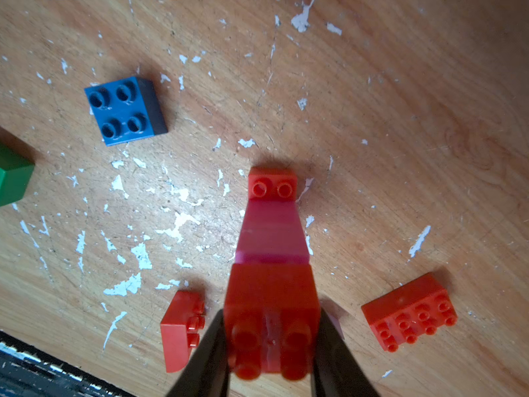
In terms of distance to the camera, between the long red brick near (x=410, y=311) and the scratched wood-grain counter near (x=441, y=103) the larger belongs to the long red brick.
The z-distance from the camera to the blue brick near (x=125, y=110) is 13.1 cm.
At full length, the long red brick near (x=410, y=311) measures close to 6.3 cm.
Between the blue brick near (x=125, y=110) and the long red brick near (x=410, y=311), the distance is 24.1 cm.
